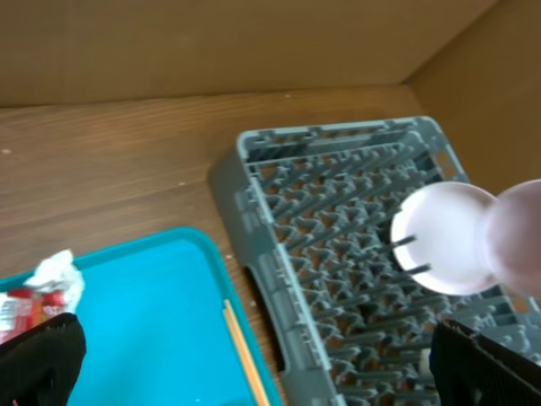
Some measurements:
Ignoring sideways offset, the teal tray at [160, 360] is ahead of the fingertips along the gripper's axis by 245 millimetres.
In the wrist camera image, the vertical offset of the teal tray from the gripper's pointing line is 296 millimetres down.
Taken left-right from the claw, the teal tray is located 119 millimetres to the left.
